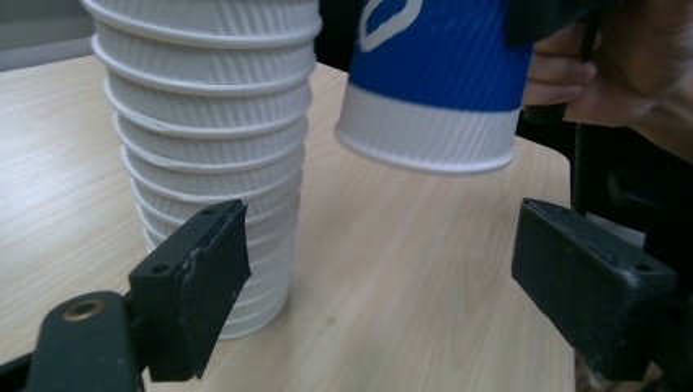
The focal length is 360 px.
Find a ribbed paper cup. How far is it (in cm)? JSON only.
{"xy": [237, 23], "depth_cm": 10.4}
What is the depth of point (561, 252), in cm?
7.1
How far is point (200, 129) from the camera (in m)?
0.118
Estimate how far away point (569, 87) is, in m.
0.210
